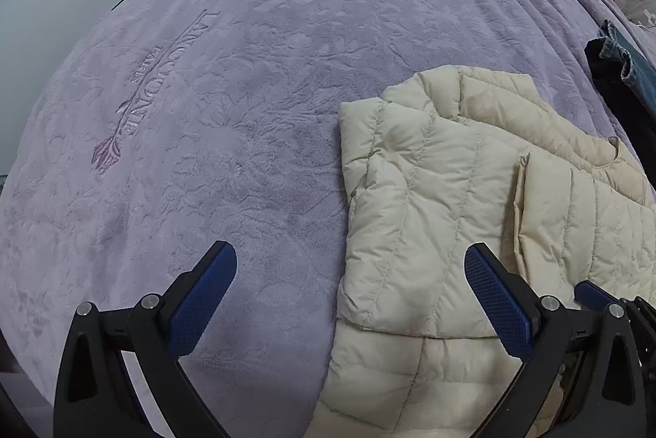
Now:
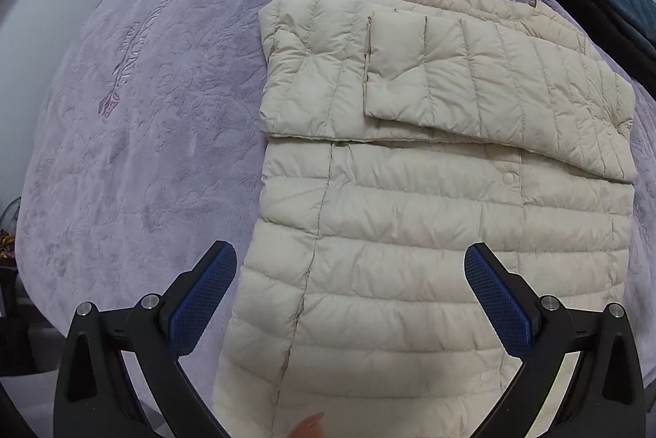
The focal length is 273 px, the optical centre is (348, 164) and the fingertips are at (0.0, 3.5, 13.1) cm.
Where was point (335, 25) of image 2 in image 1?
[453, 166]
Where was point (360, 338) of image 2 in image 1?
out of view
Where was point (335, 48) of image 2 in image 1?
[448, 200]
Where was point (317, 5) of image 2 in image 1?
[431, 129]
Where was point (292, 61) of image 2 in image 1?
[394, 212]
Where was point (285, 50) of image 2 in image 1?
[382, 187]
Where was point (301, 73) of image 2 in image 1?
[404, 235]
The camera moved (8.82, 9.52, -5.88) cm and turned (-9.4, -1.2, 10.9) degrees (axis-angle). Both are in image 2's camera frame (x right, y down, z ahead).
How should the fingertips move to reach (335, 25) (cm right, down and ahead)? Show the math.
In image 1: (453, 166)
Lens distortion: significant, but it mostly cancels in the depth
Corrected for the turn = (453, 166) rotated by (9.4, 1.2, -10.9) degrees = (456, 100)
Parallax in x = 456 - 335 = 121 px
Pixels from centre = 456 - 348 = 108 px
Depth = (focal length * move right - pixels from centre * move ahead) / parallax = (273 * 8.82 - 108 * (-5.88)) / 121 = (2407.86 - (-635.04)) / 121 = 3042.9 / 121 = 25.1 cm
Right of the camera ≈ -1.3 cm
Down from the camera ≈ -14.1 cm
From the fingertips = (right, down, depth) - fingertips = (-1.3, -14.1, 25.1) - (0.0, 3.5, 13.1) = (-1.3, -17.6, 12.0) cm
Between the fingers? no
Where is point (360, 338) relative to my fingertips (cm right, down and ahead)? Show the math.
In image 1: out of view, so can't triangulate
Depth ≈ 17.9 cm
Right of the camera ≈ 0.9 cm
Down from the camera ≈ 13.4 cm
From the fingertips = (right, down, depth) - fingertips = (0.9, 13.4, 17.9) - (0.0, 3.5, 13.1) = (0.9, 9.9, 4.8) cm
Between the fingers? no
